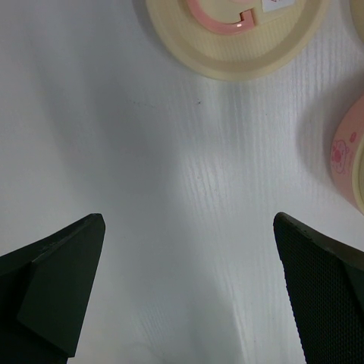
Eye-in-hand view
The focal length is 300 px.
**How far off are the gripper fingertips from the pink bowl at pixel [351, 152]?**
12.9 cm

